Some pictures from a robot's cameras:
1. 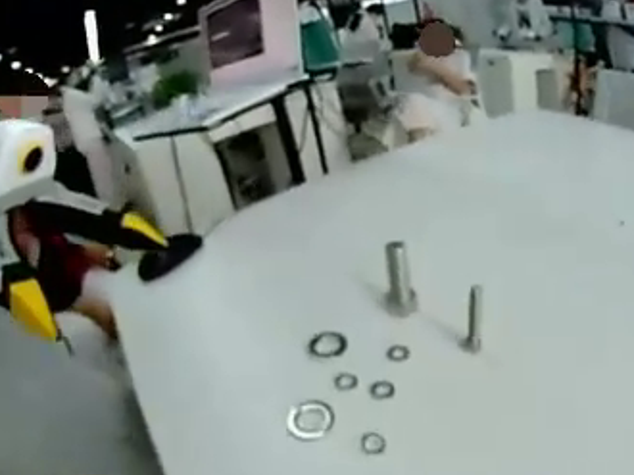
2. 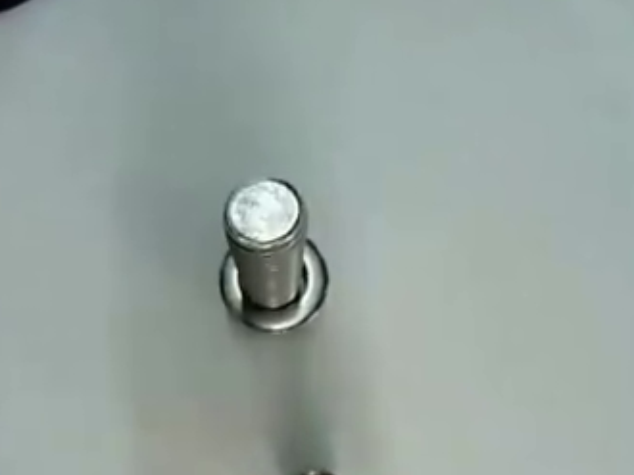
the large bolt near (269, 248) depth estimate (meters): 0.09
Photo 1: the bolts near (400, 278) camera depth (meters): 0.35
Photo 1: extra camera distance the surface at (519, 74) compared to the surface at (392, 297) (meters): 2.28
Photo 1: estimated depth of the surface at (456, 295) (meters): 0.38
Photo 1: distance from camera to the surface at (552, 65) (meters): 2.77
